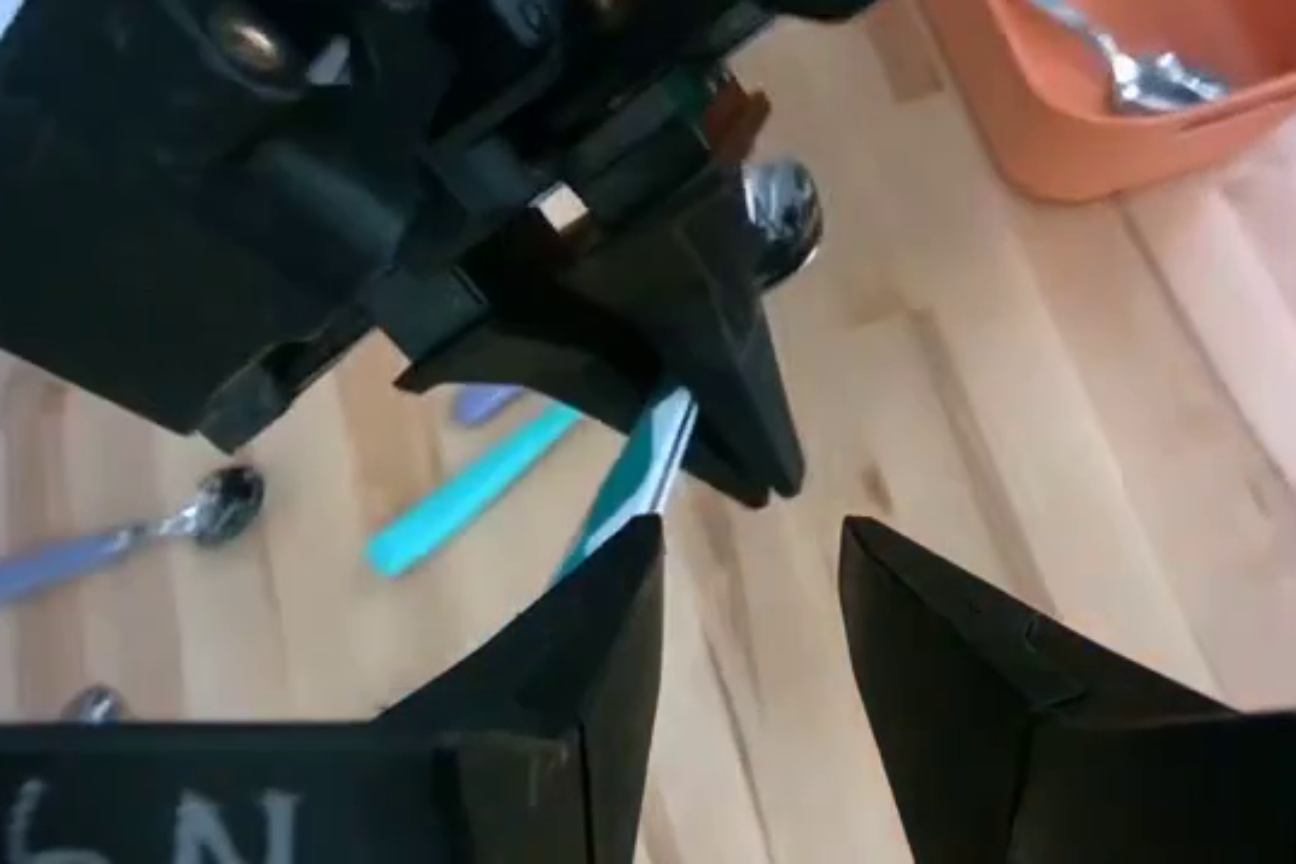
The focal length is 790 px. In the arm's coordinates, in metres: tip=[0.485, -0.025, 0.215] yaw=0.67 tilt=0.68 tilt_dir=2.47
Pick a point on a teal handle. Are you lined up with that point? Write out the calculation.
Teal handle: pixel (442, 515)
Spot straight below the gripper: (815, 628)
Error right in the picture ≈ -0.147 m
Error up in the picture ≈ 0.044 m
Picture right, in the arm's axes = (cos(yaw), sin(yaw)) = (cos(0.67), sin(0.67)) = (0.784, 0.621)
Picture up, in the arm's axes = (-sin(yaw), cos(yaw)) = (-0.621, 0.784)
Move = error right * picture right + error up * picture up = -0.147 * (0.784, 0.621) + 0.044 * (-0.621, 0.784) = (-0.143, -0.057) m
Target = tip + move = (0.485, -0.025) + (-0.143, -0.057) = (0.342, -0.082) m
Distance to move = sqrt((-0.143)^2 + (-0.057)^2) = 0.154 m
Lined up (within 0.02 m)? 0.154 >= 0.02, so no
